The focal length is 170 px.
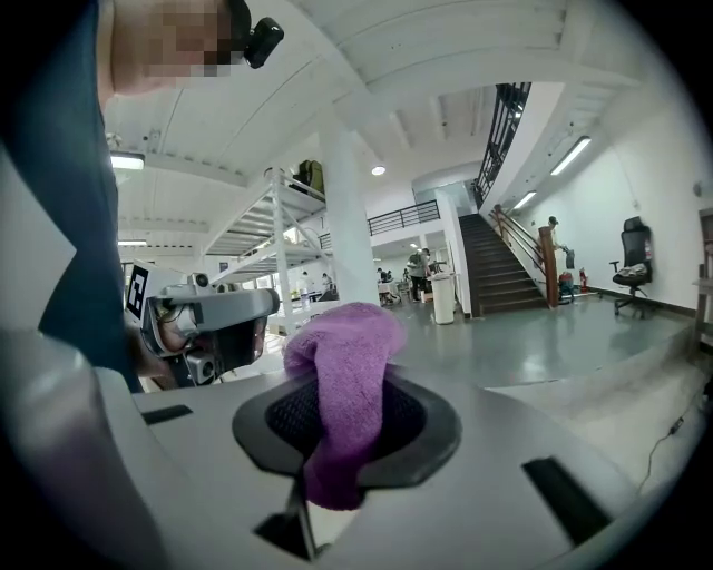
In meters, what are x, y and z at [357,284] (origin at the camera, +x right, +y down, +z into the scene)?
(0.017, 0.020, 1.206)

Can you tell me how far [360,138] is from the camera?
4952 millimetres

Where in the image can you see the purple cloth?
(340, 385)

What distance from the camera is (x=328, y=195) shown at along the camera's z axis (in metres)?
1.201

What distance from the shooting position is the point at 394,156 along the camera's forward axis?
6.227 meters

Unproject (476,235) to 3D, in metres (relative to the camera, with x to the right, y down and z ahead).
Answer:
(3.460, -1.317, 4.100)

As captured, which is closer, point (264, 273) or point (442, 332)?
point (264, 273)

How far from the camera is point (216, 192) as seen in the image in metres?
1.987

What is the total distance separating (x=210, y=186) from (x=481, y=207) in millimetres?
6948

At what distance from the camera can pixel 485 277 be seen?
9.357ft

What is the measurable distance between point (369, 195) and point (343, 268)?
23.289 ft

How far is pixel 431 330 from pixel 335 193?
7.157 feet

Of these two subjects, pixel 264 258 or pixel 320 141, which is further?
pixel 320 141

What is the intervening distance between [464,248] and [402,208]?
16.015ft

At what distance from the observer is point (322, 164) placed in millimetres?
1223

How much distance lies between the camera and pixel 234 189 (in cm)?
203.8

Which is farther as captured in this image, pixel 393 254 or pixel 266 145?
pixel 393 254

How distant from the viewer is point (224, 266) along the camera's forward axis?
4654 mm
